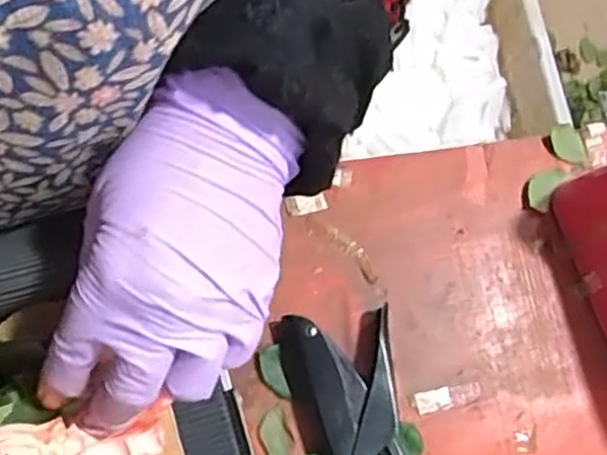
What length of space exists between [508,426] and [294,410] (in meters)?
0.154

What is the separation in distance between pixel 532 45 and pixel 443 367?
780 mm

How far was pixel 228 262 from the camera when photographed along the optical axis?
0.906 feet

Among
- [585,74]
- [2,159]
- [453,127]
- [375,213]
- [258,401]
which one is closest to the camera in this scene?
[2,159]

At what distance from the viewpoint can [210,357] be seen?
27.7 centimetres

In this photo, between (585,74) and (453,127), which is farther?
(585,74)

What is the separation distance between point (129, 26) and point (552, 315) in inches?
15.70

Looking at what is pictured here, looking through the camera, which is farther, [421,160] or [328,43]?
[421,160]

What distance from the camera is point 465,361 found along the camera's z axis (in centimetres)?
49.6

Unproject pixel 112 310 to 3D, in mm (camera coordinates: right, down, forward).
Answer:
(-72, 32, 265)

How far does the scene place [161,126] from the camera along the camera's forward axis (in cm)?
27.5

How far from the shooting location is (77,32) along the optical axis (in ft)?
0.708

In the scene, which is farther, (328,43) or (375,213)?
(375,213)

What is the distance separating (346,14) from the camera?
0.274 m

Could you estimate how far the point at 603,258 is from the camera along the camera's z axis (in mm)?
495

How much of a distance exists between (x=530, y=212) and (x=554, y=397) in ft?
0.464

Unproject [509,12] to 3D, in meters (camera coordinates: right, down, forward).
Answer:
(0.338, -0.348, 1.159)

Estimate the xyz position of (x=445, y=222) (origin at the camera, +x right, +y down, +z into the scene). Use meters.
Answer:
(0.108, -0.003, 0.527)

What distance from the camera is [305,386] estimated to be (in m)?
0.465

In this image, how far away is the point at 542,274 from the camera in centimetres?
52.1

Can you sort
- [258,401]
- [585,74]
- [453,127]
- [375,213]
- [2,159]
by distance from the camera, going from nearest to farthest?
[2,159] → [258,401] → [375,213] → [453,127] → [585,74]

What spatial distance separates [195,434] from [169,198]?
0.138 metres

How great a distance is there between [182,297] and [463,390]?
0.288m
